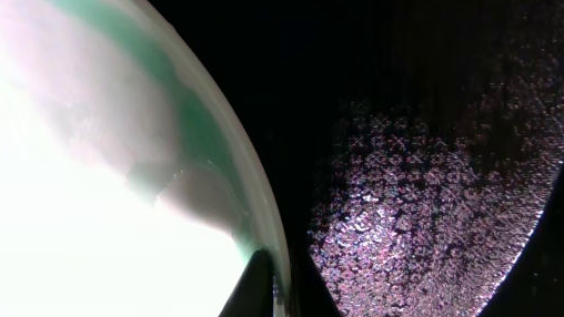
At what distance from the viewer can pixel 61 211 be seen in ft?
0.329

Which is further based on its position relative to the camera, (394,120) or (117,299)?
(117,299)

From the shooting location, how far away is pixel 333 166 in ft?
0.304

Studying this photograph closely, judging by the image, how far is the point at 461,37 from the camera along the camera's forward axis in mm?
76

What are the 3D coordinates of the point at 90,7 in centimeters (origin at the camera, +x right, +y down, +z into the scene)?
(-4.3, -3.4, 7.8)

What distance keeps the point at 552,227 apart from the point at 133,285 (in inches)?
4.62

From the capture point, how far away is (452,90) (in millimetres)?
81

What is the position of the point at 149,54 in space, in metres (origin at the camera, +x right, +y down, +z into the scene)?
(-0.031, -0.024, 0.082)

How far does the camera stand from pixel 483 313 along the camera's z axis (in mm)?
108

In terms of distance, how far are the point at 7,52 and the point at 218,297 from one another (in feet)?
0.282

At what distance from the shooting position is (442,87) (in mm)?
81

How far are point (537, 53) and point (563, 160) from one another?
28 millimetres

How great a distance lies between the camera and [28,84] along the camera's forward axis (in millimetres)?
85

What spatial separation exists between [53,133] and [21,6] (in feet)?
0.100

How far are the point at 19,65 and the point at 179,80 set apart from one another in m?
0.038

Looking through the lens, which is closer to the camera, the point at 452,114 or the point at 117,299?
the point at 452,114

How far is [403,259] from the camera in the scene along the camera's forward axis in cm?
10.3

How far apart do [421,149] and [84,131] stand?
0.276 feet

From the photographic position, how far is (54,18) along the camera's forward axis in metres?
0.079

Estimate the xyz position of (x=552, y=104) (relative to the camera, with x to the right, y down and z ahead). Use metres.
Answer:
(0.060, -0.012, 0.080)
